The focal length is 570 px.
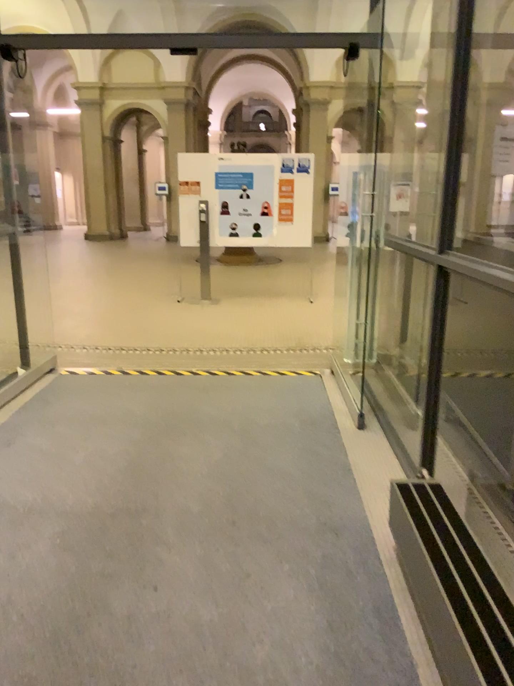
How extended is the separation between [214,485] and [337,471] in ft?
2.13

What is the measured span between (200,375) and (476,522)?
2.65m

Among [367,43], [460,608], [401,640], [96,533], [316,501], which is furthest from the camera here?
[367,43]

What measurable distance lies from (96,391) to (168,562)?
2.20 metres

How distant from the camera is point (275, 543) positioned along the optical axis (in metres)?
2.33

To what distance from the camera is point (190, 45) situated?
4055 millimetres

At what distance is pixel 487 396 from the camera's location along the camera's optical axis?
13.2ft

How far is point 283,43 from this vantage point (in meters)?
4.01

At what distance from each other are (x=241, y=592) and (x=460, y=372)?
10.3 ft

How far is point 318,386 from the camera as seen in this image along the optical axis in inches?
172

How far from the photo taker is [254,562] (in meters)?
2.21

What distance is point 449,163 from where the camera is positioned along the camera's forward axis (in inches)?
123

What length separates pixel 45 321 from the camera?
4.88 meters

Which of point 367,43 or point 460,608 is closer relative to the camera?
point 460,608

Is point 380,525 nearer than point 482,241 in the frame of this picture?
Yes

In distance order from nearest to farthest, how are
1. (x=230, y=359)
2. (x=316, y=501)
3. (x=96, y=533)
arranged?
(x=96, y=533) < (x=316, y=501) < (x=230, y=359)

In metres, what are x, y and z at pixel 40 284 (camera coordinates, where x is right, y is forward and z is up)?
(-1.90, 4.98, 0.45)

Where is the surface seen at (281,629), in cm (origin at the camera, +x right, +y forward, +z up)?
(8, 187, -97)

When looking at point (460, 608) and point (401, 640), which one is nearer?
point (460, 608)

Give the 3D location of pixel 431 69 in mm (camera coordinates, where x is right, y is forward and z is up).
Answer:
(1181, 3824, 1791)

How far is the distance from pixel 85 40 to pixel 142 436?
2.87 m

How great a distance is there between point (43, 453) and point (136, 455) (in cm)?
53

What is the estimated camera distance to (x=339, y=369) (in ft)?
15.3
